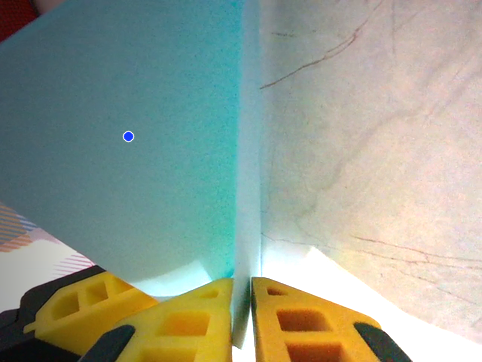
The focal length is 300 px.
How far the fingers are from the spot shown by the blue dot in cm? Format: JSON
{"estimate_cm": 5.9}
